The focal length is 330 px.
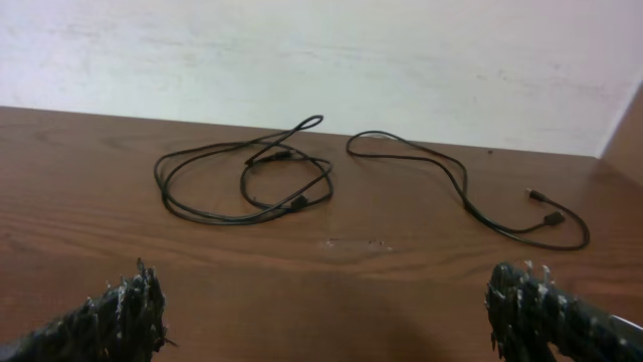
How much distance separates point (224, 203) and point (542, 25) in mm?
547

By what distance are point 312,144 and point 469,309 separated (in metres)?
0.345

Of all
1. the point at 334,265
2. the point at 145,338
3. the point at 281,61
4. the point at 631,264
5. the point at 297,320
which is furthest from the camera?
the point at 281,61

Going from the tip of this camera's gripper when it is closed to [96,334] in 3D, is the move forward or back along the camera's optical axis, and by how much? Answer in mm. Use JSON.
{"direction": "back", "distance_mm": 28}

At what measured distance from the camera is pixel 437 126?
23.05 inches

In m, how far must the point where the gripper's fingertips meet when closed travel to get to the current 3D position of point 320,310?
0.194

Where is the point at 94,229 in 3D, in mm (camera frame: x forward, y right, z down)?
(338, -234, 53)

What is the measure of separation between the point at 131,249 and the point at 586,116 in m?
0.727

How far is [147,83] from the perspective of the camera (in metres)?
0.562

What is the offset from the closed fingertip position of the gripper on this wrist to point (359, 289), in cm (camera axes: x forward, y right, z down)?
(20.1, 3.7, 6.5)

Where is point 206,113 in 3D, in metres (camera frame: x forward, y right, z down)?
(0.585, -0.202, -0.119)

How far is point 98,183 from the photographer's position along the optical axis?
1.341 feet

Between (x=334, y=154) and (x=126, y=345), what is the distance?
45.5 cm

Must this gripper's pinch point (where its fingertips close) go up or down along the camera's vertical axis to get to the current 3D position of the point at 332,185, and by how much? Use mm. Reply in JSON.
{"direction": "up", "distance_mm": 27}

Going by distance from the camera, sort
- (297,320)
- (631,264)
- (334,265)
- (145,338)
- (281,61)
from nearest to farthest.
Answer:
(145,338) → (297,320) → (334,265) → (631,264) → (281,61)

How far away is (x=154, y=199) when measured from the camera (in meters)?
0.388

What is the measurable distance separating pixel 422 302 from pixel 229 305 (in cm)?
16.7

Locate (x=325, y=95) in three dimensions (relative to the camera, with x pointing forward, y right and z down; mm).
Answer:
(564, 11, -146)

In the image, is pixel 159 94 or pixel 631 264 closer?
pixel 631 264

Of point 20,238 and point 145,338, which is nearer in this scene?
point 145,338

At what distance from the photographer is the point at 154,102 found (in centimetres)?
57.8

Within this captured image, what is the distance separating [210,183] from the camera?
16.73 inches

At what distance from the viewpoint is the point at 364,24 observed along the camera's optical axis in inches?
19.99

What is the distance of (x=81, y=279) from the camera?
285 mm

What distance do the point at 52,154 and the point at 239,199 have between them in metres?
0.296

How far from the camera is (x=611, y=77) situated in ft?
1.772

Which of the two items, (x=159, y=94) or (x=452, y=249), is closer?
(x=452, y=249)
